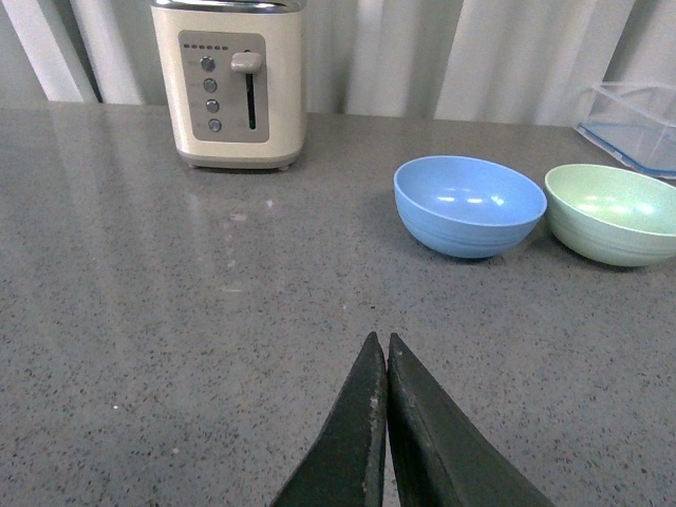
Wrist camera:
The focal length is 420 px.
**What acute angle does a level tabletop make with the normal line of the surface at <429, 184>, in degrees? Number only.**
29

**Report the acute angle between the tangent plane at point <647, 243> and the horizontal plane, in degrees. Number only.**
75

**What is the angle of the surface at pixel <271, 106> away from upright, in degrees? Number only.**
1

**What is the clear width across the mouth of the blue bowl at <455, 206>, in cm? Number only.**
13

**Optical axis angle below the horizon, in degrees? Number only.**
35

